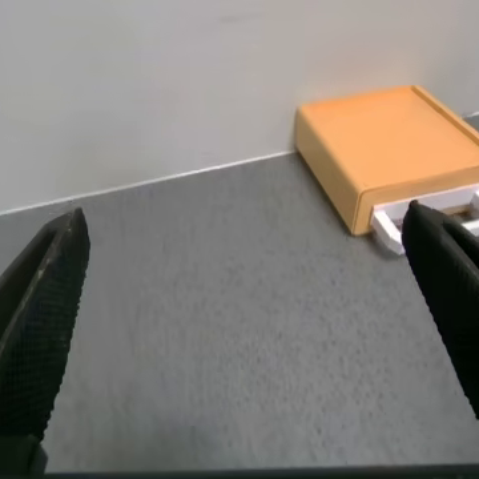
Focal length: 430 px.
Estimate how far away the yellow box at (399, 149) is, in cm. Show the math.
Actual span: about 20.9 cm
Opposite edges: (314, 174), (473, 129)
Span in pixels = sqrt((473 - 314)^2 + (174 - 129)^2) = 165 px
Distance = focal length * actual span / span in pixels = 430 * 20.9 / 165 = 54.5 cm
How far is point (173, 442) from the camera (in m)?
0.390
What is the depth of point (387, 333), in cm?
44.7
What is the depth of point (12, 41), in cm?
51.0
